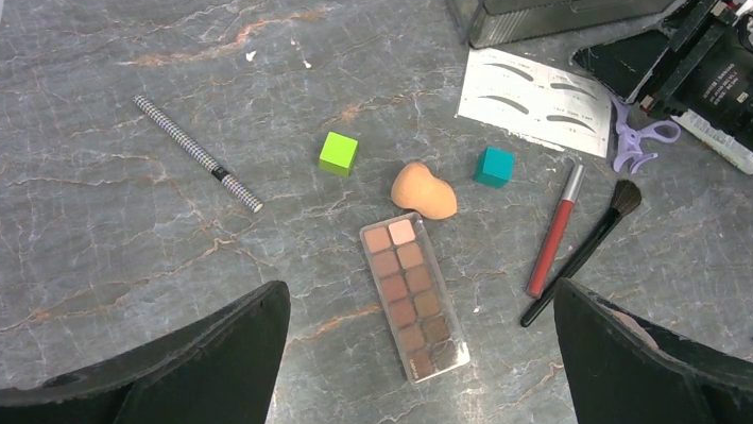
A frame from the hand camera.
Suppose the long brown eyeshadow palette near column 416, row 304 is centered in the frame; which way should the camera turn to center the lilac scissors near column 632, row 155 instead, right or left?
right
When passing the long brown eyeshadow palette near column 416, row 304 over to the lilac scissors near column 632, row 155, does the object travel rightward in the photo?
yes
